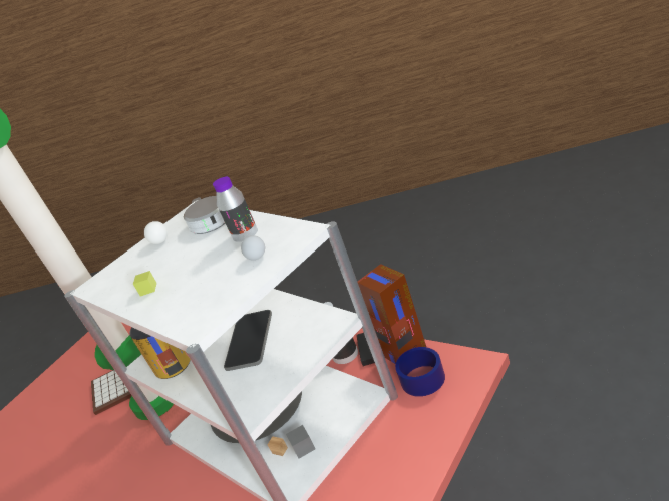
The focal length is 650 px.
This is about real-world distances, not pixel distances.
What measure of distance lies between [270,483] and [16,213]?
2.217 feet

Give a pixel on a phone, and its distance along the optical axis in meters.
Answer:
[248, 341], 1.219 meters

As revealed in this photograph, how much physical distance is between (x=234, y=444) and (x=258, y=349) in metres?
0.25

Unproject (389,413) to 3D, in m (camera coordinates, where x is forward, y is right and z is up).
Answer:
(1.268, 0.108, -0.320)

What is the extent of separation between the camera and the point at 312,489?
116.4 cm

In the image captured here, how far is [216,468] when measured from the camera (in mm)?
1266

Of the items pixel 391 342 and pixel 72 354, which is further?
pixel 72 354

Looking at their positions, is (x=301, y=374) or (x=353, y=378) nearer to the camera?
(x=301, y=374)

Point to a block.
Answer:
[364, 350]

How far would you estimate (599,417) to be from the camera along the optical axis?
2.12m

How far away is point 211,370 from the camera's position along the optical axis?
937 mm

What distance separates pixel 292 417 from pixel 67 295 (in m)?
0.50

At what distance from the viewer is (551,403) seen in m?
2.22

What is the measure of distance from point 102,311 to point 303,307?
374 millimetres

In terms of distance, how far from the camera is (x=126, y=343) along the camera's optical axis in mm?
1380

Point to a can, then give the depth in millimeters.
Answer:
(204,216), 1186 millimeters

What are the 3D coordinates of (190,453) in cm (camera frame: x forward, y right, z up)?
(133.4, -30.0, -42.2)

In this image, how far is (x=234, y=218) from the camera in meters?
1.11

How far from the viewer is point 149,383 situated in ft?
4.00
